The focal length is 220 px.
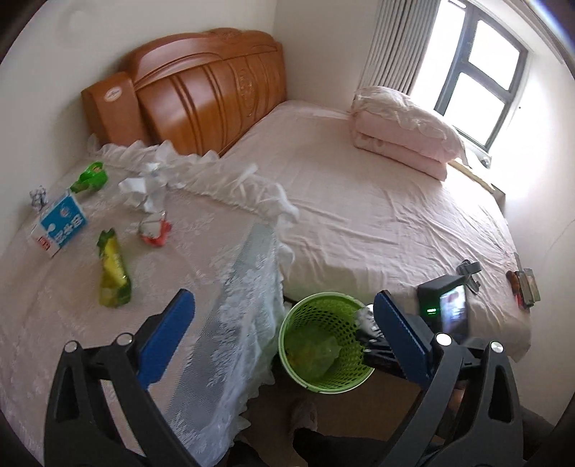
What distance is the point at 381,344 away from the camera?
232mm

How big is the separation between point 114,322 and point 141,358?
0.21 metres

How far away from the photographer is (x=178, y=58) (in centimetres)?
51.4

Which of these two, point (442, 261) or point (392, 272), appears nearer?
point (392, 272)

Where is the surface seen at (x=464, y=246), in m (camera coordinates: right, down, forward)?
(0.851, 0.060, 0.787)

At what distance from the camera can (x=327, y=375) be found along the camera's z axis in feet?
1.92

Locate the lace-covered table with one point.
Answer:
(201, 273)

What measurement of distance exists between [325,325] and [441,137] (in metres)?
1.13

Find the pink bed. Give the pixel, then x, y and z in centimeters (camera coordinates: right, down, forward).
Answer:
(377, 216), at (37.4, -7.2, 82.4)

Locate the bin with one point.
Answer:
(288,345)

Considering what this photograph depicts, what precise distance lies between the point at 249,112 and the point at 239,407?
126.7 centimetres

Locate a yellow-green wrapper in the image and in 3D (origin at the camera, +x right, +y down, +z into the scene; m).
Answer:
(113, 273), at (-0.207, 0.048, 0.207)

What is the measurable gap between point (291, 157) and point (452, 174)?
49.29 inches

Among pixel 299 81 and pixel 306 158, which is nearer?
pixel 306 158

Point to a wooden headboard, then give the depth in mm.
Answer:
(201,93), 664 mm

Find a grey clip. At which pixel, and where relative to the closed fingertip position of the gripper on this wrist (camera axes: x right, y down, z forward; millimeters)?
(469, 271), offset (758, 119, 526)

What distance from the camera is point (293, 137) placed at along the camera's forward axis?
112.7 centimetres

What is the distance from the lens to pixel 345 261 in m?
0.67

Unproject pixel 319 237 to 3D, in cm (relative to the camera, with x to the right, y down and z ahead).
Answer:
(11.7, 1.0, 71.6)

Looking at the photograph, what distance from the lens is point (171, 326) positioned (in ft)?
0.29

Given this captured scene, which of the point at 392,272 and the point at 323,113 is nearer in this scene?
the point at 392,272

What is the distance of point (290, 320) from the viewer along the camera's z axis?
0.55 meters

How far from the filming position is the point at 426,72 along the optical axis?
1356mm
